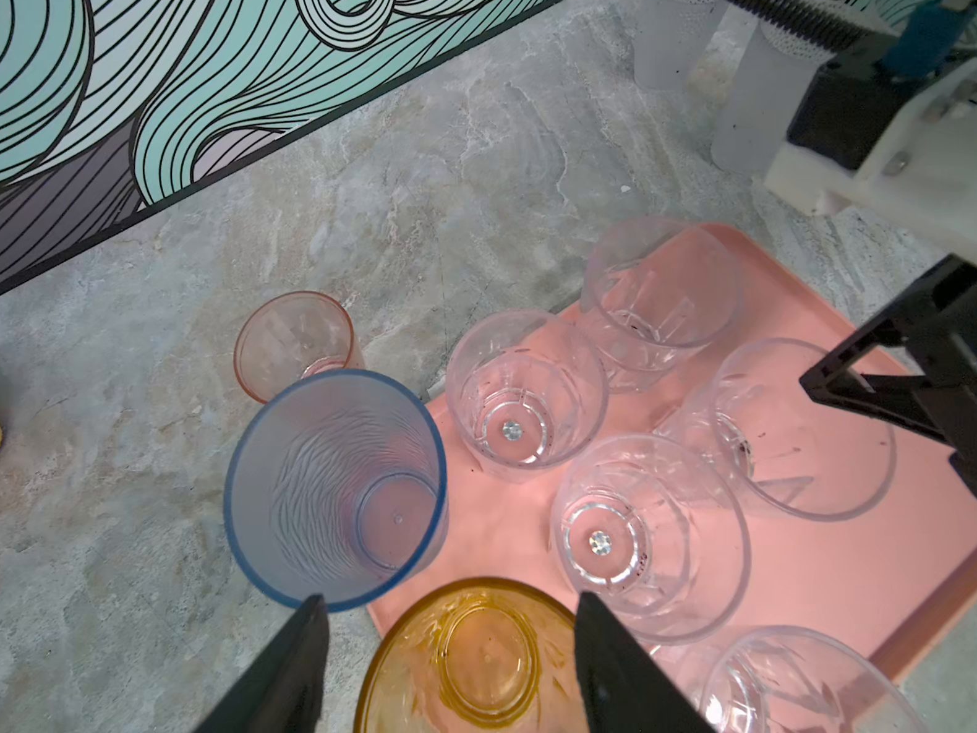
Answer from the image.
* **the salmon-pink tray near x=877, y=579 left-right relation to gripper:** right
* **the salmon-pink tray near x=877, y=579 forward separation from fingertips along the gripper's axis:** 0.107 m
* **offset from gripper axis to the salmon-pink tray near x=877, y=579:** 0.259 m right; 0.128 m down
